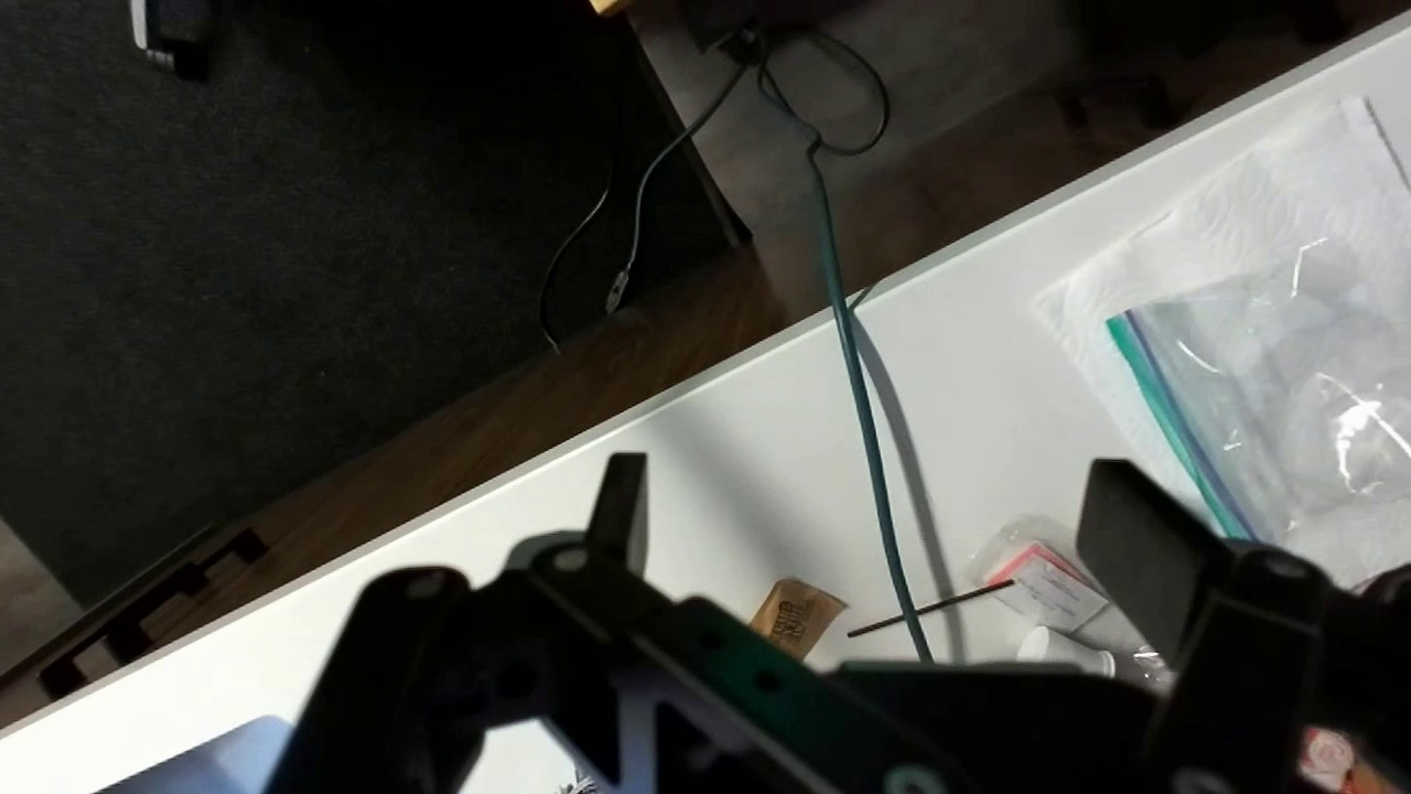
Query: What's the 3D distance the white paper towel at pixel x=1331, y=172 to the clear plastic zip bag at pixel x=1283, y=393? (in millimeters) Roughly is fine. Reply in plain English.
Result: Straight-line distance, the white paper towel at pixel x=1331, y=172 to the clear plastic zip bag at pixel x=1283, y=393: 125 mm.
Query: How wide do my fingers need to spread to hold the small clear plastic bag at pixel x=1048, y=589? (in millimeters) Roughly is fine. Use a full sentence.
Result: Width-wise, the small clear plastic bag at pixel x=1048, y=589 comes in at 88 mm.
